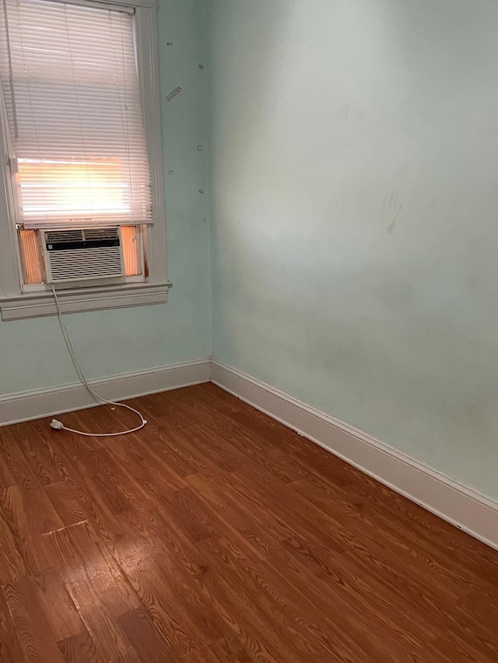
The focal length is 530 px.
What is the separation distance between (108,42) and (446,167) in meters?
2.05

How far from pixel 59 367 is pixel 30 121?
136 cm

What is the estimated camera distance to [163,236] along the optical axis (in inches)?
130

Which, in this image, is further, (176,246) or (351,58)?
(176,246)

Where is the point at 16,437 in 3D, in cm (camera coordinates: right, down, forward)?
(-126, 57, 281)

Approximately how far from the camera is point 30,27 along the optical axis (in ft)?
8.85

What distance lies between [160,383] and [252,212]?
127cm

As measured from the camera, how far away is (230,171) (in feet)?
10.4

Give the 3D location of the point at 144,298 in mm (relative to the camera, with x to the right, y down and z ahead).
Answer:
(-662, -206, 3315)

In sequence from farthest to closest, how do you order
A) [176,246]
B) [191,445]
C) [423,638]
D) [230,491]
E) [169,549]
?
[176,246] > [191,445] > [230,491] > [169,549] > [423,638]

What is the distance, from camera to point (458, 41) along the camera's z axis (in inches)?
72.7

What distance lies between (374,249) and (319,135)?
631 millimetres

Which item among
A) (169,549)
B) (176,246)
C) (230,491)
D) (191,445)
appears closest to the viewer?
(169,549)

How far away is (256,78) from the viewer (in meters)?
2.83

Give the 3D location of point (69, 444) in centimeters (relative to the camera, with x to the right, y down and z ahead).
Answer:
(-95, 59, 274)

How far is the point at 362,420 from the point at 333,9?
71.7 inches

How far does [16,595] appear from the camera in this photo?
1.71m

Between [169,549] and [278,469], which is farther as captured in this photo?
[278,469]

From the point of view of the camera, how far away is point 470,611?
5.43ft

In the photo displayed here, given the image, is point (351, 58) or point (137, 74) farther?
point (137, 74)

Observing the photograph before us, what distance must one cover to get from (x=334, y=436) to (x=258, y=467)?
1.37 ft

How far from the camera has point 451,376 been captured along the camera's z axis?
205cm

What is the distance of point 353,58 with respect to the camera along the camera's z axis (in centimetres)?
226
